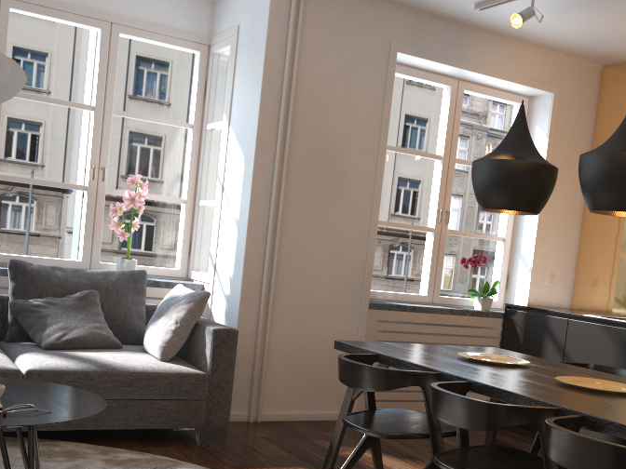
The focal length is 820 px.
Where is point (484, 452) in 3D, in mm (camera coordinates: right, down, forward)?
(680, 862, 3177)

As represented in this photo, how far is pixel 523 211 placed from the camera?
3878mm

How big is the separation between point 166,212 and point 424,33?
50.2 metres

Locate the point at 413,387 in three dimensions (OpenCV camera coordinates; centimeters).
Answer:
(71, 109, 576)

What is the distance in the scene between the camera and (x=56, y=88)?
185 ft

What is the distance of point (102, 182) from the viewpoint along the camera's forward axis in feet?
18.5

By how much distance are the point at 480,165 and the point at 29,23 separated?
188 feet

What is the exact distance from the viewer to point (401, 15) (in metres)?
5.60

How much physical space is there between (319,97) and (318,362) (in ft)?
5.62

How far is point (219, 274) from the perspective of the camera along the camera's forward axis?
545 centimetres

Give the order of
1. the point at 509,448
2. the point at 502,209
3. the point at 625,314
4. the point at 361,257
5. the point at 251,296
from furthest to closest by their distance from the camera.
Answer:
the point at 625,314, the point at 361,257, the point at 251,296, the point at 502,209, the point at 509,448

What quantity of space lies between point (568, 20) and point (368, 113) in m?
1.43

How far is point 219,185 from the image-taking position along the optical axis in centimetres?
558

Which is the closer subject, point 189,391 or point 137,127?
point 189,391

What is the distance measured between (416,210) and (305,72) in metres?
49.0

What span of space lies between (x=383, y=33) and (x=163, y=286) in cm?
221

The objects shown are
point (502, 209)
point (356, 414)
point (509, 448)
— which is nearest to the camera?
point (509, 448)

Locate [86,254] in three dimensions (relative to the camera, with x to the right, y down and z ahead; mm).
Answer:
(-1525, 139, 5603)

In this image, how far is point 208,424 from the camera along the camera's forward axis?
443cm

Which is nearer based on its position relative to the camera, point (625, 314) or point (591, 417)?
point (591, 417)

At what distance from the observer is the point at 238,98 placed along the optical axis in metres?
5.45

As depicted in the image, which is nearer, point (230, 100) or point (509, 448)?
point (509, 448)

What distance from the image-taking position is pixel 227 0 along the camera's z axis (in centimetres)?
577
